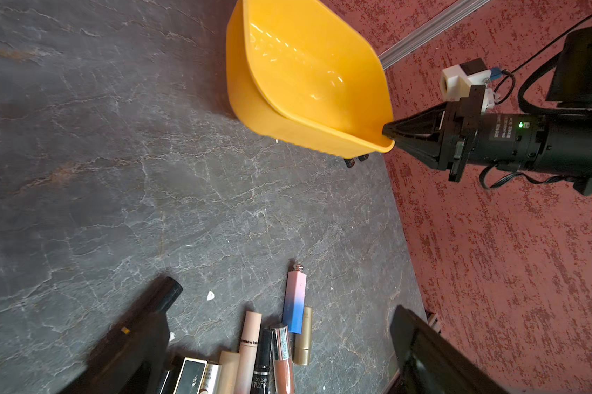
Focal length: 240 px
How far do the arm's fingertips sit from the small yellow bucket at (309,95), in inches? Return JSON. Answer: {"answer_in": 12}
